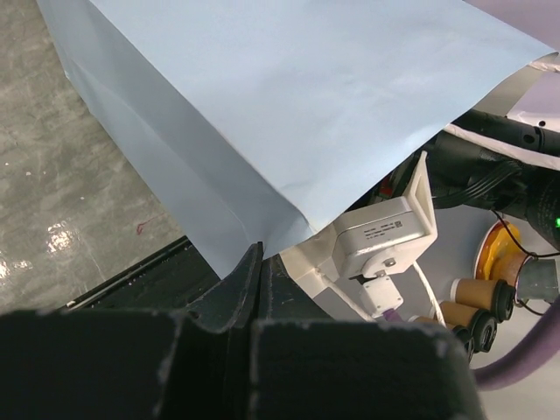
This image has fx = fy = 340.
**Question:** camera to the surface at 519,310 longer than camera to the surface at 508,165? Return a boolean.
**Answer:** True

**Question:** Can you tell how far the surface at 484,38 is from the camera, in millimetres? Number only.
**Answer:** 173

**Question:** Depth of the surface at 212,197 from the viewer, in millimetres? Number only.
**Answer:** 172

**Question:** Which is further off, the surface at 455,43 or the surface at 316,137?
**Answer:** surface at 455,43

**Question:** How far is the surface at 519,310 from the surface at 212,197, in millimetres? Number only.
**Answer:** 965

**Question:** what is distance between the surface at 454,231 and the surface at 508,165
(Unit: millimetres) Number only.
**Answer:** 574

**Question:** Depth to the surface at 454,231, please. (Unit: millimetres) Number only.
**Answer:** 712

